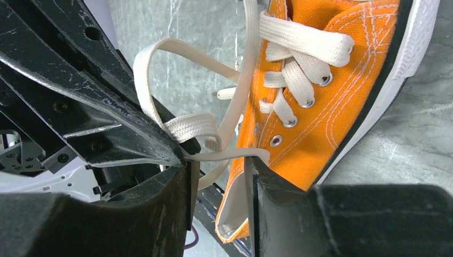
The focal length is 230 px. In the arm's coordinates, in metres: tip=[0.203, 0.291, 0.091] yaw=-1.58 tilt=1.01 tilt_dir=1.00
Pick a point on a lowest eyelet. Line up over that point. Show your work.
Lowest eyelet: at (275, 141)
Going straight down, the gripper lands at: (252, 145)
Gap right in the image ≈ 0.019 m
Gap up in the image ≈ 0.009 m
Image right, in the arm's axes = (cos(yaw), sin(yaw)) = (cos(-1.58), sin(-1.58)) = (-0.009, -1.000)
Image up, in the arm's axes = (-sin(yaw), cos(yaw)) = (1.000, -0.009)
Move = gap right · image right + gap up · image up = 0.019 · (-0.009, -1.000) + 0.009 · (1.000, -0.009) = (0.009, -0.019) m
New position = tip + move = (0.203, 0.291) + (0.009, -0.019) = (0.212, 0.272) m
Distance to move = √(0.009² + (-0.019)²) = 0.021 m
Lined up already (within 0.02 m)? 0.021 ≥ 0.02, so no
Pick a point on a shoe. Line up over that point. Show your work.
Shoe: at (342, 52)
Going straight down, the gripper lands at: (252, 145)
Gap right in the image ≈ 0.053 m
Gap up in the image ≈ 0.066 m
Image right, in the arm's axes = (cos(yaw), sin(yaw)) = (cos(-1.58), sin(-1.58)) = (-0.009, -1.000)
Image up, in the arm's axes = (-sin(yaw), cos(yaw)) = (1.000, -0.009)
Move = gap right · image right + gap up · image up = 0.053 · (-0.009, -1.000) + 0.066 · (1.000, -0.009) = (0.066, -0.054) m
New position = tip + move = (0.203, 0.291) + (0.066, -0.054) = (0.269, 0.237) m
Distance to move = √(0.066² + (-0.054)²) = 0.085 m
Lined up already (within 0.02 m)? 0.085 ≥ 0.02, so no
